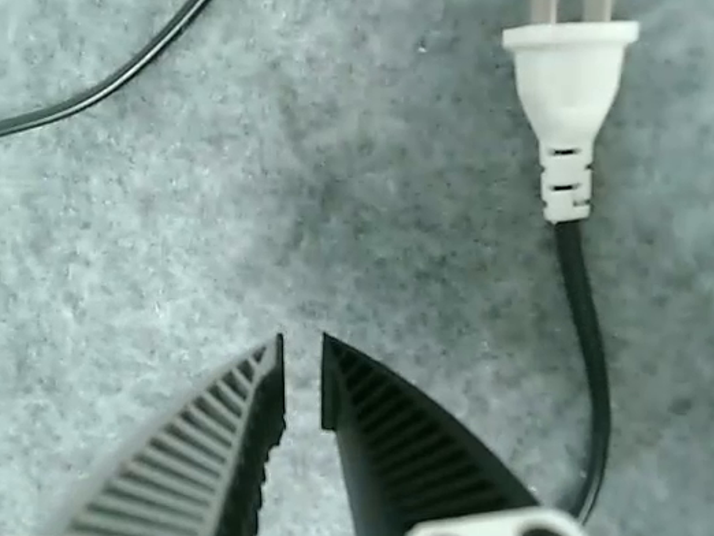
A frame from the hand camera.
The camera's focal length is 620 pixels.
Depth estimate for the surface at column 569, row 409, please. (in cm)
13.5 cm

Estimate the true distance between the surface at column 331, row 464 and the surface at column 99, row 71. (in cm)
11.6 cm

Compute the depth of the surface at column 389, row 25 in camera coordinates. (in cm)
13.8 cm

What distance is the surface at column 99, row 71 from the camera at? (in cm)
16.0 cm

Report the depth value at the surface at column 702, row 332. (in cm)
12.6 cm

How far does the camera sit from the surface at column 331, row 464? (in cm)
15.1 cm

